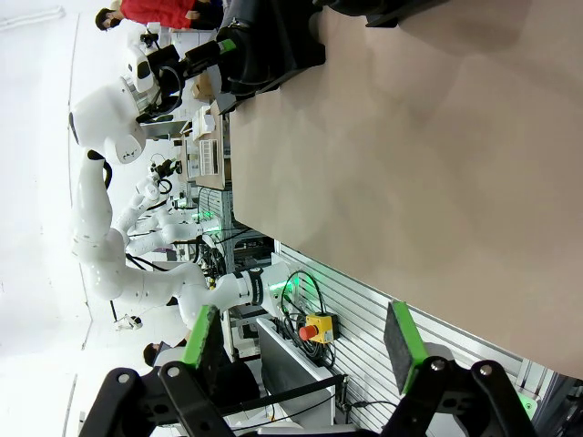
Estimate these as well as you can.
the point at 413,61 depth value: 38.1 cm
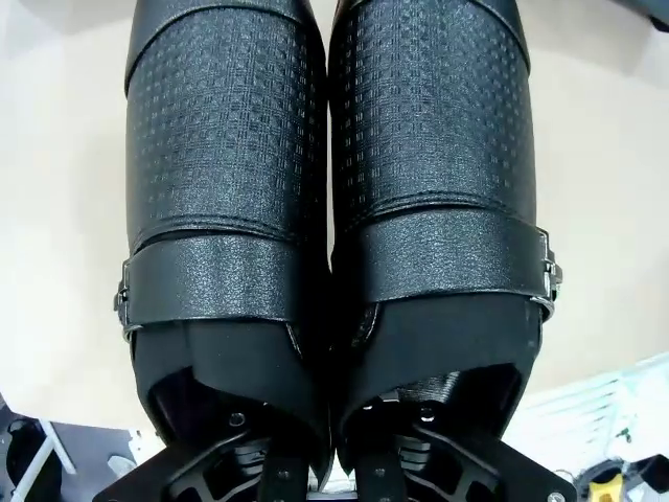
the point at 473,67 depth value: 9.5 cm
